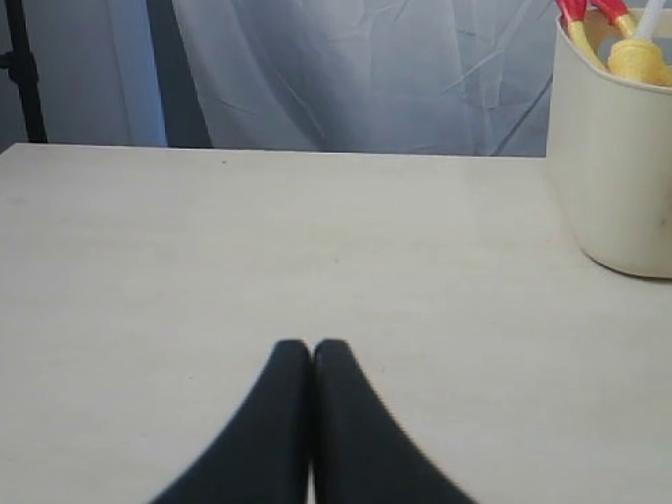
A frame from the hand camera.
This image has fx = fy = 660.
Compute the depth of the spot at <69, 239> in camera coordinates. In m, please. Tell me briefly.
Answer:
The camera depth at the spot at <69, 239> is 0.547 meters.
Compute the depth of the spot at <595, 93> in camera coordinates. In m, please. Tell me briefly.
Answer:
The camera depth at the spot at <595, 93> is 0.461 meters.
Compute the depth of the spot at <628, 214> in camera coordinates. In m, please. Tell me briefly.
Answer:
The camera depth at the spot at <628, 214> is 0.468 meters.
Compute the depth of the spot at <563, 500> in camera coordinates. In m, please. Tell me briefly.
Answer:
The camera depth at the spot at <563, 500> is 0.339 meters.
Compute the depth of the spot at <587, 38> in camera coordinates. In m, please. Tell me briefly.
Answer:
The camera depth at the spot at <587, 38> is 0.611 meters.
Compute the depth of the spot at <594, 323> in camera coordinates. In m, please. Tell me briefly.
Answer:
The camera depth at the spot at <594, 323> is 0.454 meters.
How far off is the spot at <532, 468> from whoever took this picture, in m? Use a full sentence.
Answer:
The photo places the spot at <532, 468> at a depth of 0.355 meters.
